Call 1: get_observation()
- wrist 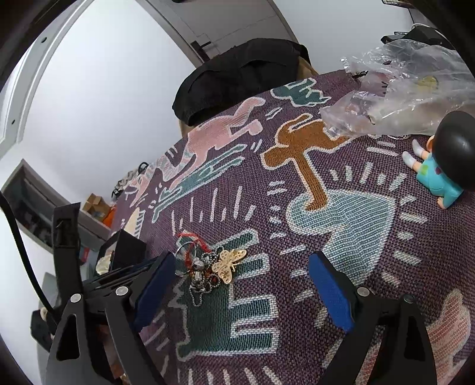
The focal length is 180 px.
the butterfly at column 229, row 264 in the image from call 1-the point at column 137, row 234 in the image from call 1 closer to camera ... the butterfly at column 229, row 264 in the image from call 1
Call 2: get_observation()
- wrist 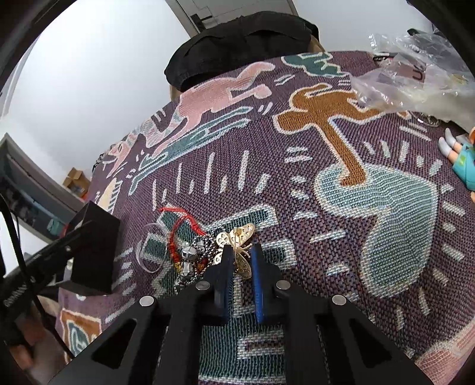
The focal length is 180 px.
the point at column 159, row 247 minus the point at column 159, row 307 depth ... 10.6 cm
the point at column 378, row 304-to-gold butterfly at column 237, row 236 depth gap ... 6.0 cm
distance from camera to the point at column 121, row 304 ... 15.1 cm
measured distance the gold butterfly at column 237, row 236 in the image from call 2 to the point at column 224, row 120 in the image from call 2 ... 18.8 cm
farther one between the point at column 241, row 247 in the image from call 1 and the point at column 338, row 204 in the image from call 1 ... the point at column 241, row 247 in the image from call 1
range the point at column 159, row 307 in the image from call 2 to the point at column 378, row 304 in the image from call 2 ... 12.1 cm
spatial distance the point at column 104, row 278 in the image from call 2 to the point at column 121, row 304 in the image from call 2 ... 4.5 cm
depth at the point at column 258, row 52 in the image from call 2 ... 37.6 cm
